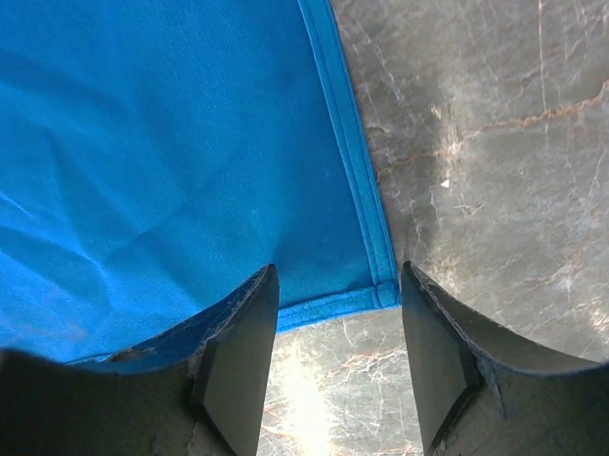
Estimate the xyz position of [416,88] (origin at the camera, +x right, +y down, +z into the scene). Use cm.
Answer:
(3.4, -4.3, 12.6)

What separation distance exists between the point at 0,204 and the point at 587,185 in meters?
0.203

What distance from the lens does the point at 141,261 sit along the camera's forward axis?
163 mm

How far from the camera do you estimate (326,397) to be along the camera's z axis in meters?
0.183

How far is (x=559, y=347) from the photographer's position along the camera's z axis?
16.0cm

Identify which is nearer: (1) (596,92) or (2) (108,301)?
(1) (596,92)

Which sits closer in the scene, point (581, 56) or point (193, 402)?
point (193, 402)

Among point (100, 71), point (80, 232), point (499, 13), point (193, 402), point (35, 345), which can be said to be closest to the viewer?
point (193, 402)

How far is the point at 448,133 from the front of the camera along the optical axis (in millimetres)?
130

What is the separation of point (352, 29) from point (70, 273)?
135 mm

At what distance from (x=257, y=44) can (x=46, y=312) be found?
0.136m

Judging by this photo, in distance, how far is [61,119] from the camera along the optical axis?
143 mm

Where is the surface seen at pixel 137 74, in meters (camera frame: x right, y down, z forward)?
(-0.051, -0.047, 0.134)

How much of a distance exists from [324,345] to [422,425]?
0.215 ft

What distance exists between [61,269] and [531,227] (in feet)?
0.569

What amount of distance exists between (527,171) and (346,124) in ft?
0.202

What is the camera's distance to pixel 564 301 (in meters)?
0.151

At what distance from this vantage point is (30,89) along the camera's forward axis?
0.140m

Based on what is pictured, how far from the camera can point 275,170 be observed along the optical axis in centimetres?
14.2

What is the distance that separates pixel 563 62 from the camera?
0.118 meters

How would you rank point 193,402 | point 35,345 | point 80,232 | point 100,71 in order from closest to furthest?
point 193,402 → point 100,71 → point 80,232 → point 35,345

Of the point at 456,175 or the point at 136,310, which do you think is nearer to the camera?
the point at 456,175

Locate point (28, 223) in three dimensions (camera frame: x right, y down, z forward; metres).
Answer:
(-0.098, -0.002, 0.161)
